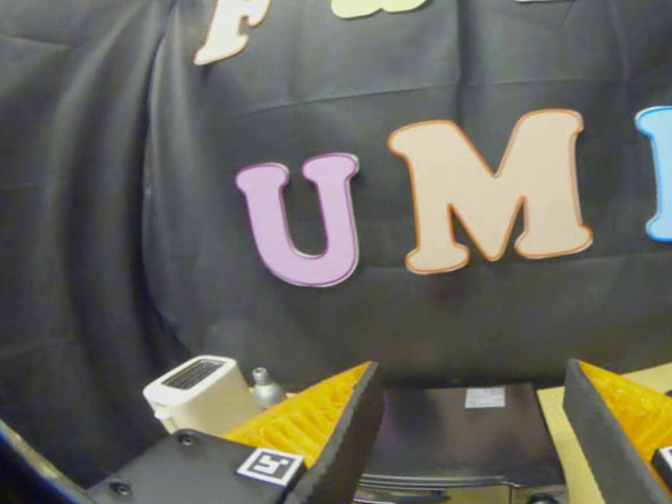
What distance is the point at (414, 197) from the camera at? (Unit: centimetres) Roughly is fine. ~69 cm
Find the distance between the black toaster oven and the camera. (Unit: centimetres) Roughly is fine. ~32 cm
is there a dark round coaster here no
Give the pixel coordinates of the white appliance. (197, 390)
